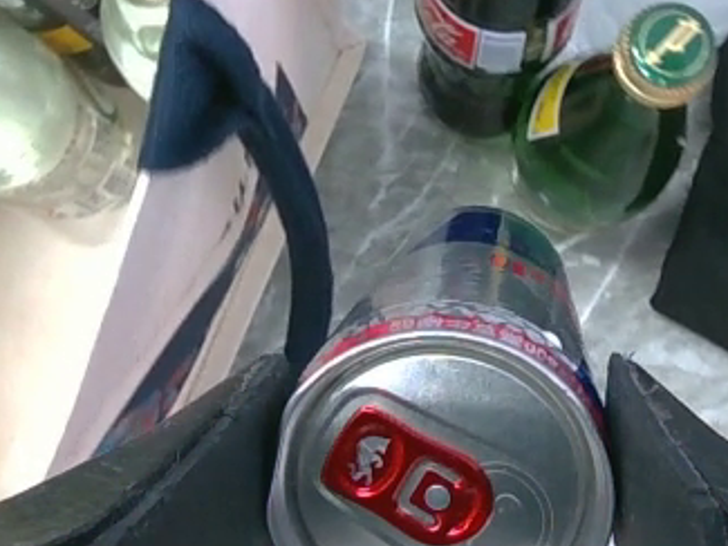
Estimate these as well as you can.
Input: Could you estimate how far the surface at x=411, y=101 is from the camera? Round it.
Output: 0.43 meters
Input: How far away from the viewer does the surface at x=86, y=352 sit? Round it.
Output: 0.17 meters
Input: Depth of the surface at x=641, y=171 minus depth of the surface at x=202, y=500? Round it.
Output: 0.21 meters
